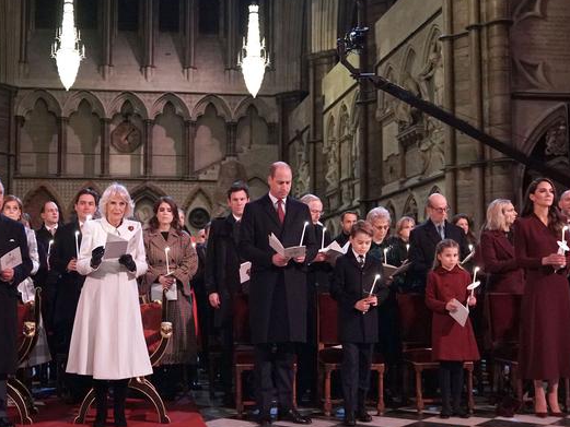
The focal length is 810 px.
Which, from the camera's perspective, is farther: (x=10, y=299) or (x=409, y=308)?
(x=409, y=308)

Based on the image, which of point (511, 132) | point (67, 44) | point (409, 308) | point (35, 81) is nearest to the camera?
point (409, 308)

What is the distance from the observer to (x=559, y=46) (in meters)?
14.4

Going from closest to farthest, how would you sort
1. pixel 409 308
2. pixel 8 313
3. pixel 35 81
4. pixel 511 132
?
pixel 8 313 < pixel 409 308 < pixel 511 132 < pixel 35 81

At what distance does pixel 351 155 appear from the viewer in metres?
22.8

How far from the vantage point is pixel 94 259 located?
5.63 m

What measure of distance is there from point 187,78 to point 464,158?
18364 mm

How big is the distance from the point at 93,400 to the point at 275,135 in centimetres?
2552

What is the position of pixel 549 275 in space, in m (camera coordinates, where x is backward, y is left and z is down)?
(-6.52, -2.14, 0.50)

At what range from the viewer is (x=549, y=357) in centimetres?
634

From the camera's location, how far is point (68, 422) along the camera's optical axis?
6.22 meters

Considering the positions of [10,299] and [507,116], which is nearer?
[10,299]

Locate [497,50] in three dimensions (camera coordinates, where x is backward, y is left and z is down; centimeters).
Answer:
(-1400, -366, -281)

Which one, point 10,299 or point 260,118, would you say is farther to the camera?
point 260,118

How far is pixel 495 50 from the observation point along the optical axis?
14021 mm

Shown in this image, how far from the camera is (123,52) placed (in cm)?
3089

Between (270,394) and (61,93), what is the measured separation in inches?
1022

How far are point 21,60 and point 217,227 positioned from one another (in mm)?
24967

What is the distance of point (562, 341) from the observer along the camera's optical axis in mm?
6448

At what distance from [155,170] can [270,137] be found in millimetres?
4566

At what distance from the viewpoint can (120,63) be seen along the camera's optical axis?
30.8m

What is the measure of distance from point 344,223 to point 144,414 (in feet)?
9.56

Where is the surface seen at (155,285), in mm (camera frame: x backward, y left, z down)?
(-7192, 1137, 637)
